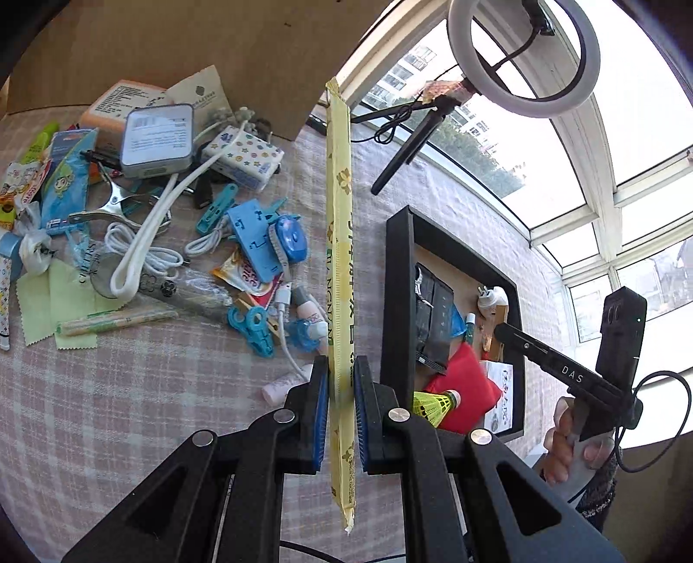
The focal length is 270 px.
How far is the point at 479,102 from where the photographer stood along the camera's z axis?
39.0cm

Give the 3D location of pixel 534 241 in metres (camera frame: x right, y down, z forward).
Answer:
(0.759, -0.206, 0.836)

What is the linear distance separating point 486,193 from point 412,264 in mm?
542

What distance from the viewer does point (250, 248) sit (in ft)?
0.74

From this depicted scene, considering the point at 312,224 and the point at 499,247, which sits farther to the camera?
the point at 499,247

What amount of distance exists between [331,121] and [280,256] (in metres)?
0.14

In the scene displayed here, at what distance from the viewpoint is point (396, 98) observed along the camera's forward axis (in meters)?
0.40

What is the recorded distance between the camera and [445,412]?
0.855 ft

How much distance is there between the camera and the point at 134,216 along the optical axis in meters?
0.18

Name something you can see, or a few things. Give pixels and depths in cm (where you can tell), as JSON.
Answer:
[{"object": "checked pink tablecloth", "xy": [108, 412]}, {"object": "long yellow paper straw packet", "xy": [340, 243], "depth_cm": 11.5}]

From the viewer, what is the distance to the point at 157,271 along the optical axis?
174mm

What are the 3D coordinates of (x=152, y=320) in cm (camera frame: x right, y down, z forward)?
(-15.7, 2.2, 17.8)

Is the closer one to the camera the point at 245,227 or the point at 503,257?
the point at 245,227

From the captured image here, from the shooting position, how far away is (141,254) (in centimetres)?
16.0

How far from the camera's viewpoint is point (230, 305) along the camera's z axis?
214 millimetres

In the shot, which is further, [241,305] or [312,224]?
[312,224]

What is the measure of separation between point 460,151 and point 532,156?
0.22 meters

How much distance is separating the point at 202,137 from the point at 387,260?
0.906 ft
